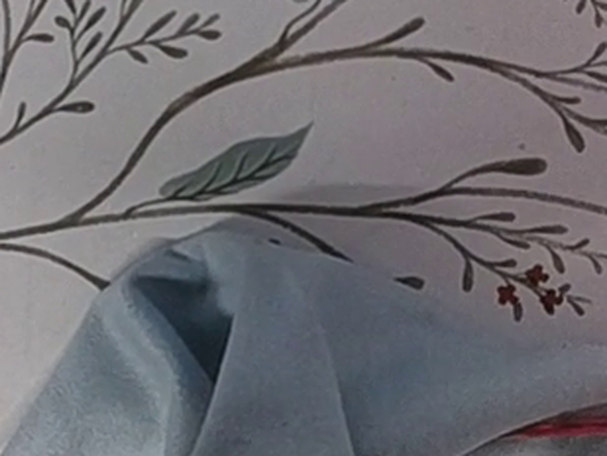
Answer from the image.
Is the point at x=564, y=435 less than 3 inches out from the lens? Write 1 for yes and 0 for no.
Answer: 0
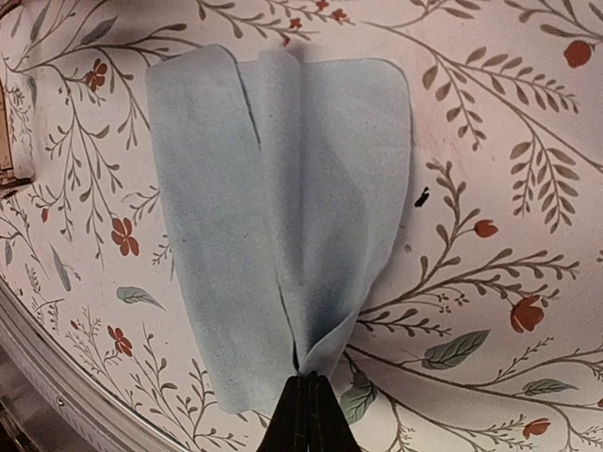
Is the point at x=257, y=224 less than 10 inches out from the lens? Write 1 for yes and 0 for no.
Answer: 1
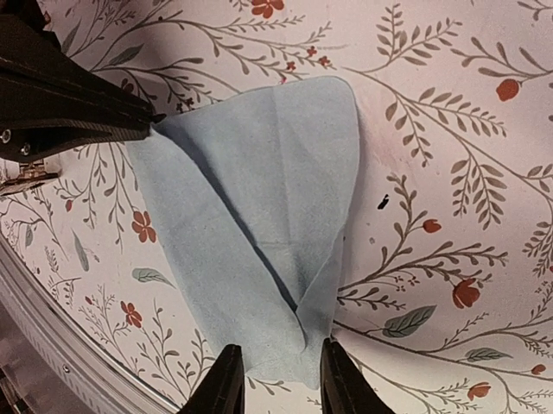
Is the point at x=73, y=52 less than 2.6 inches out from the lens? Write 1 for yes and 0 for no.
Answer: 0
